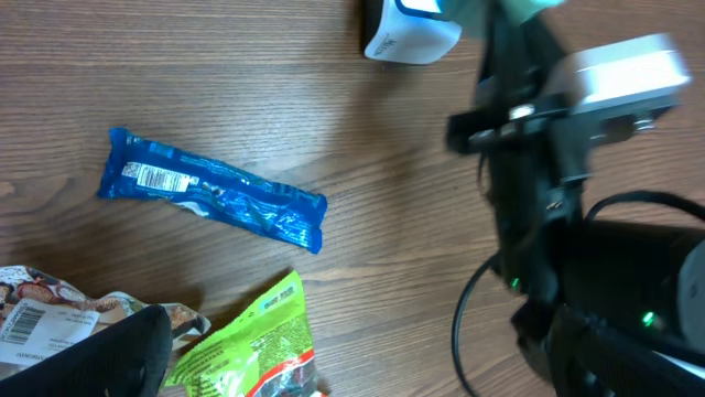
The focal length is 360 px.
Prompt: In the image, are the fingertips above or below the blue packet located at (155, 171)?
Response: below

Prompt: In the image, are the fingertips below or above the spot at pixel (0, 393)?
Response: above

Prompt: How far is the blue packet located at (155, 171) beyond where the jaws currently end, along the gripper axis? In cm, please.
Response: approx. 19.6 cm

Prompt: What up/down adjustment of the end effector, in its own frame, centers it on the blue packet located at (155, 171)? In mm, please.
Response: down: 34 mm

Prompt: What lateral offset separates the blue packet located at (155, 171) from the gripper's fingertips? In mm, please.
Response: left: 159 mm

